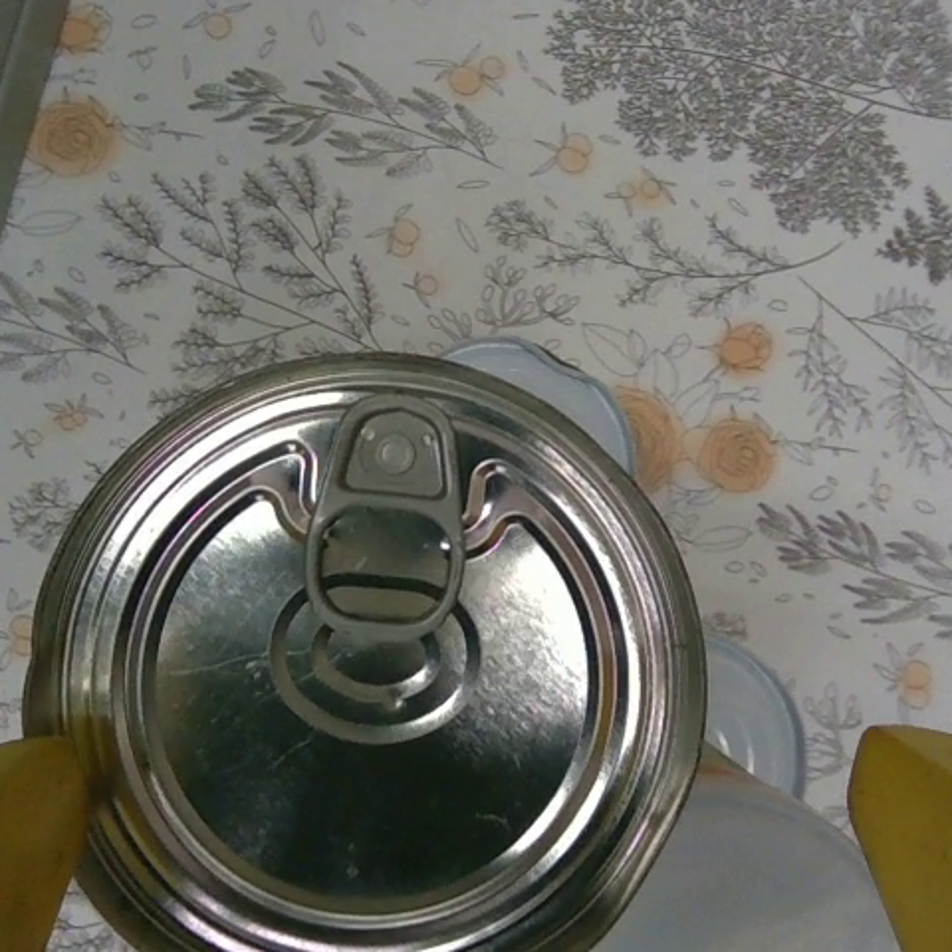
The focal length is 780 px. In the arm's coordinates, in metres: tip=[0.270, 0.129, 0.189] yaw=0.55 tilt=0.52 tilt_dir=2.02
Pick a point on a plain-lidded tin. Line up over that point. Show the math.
Plain-lidded tin: pixel (407, 728)
Going straight down, the gripper lands at: (468, 764)
Offset right in the image ≈ -0.008 m
Offset up in the image ≈ 0.005 m
Image right, in the arm's axes = (cos(yaw), sin(yaw)) = (cos(0.55), sin(0.55)) = (0.853, 0.523)
Image up, in the arm's axes = (-sin(yaw), cos(yaw)) = (-0.523, 0.853)
Move = offset right × image right + offset up × image up = -0.008 × (0.853, 0.523) + 0.005 × (-0.523, 0.853) = (-0.009, 0.000) m
New position = tip + move = (0.270, 0.129) + (-0.009, 0.000) = (0.261, 0.129) m
Length of the move = √((-0.009)² + 0.000²) = 0.009 m
Lined up before the move (within 0.02 m)? 0.009 < 0.02, so yes
